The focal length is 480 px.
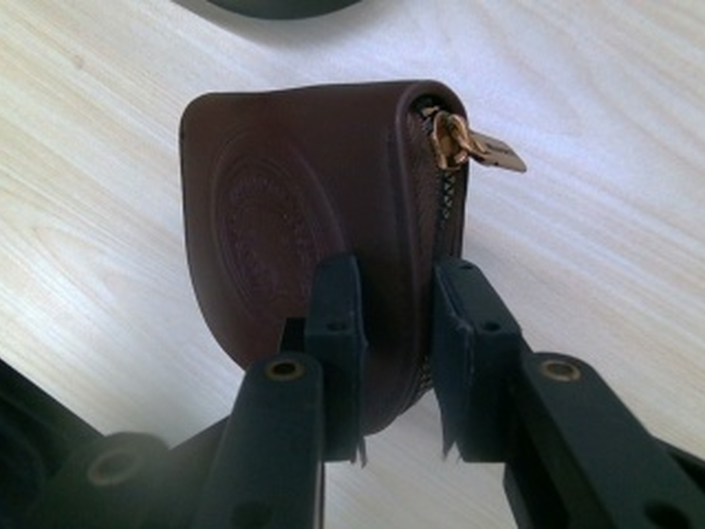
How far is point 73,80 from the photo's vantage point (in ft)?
0.717

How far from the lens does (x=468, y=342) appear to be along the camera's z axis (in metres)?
0.076

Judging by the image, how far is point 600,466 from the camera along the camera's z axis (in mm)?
52

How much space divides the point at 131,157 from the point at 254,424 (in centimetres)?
19.5

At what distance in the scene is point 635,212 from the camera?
0.192 m

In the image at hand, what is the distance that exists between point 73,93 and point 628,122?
0.241 m

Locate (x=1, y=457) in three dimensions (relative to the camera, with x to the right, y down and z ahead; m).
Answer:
(-0.205, 0.113, 0.276)

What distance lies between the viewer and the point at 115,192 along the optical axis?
0.731 feet

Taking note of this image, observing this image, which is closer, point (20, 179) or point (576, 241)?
point (576, 241)

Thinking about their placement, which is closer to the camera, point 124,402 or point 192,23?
point 192,23

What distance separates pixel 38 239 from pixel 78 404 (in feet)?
0.279

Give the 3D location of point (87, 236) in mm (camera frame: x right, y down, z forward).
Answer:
(-127, -13, 228)

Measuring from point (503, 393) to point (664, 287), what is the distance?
0.512 feet

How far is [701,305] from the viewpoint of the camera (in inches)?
7.59

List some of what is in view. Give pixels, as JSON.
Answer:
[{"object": "rounded brown leather pouch", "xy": [305, 210]}]

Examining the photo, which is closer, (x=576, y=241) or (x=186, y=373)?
(x=576, y=241)

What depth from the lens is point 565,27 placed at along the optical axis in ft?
0.609

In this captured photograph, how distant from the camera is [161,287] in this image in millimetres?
226
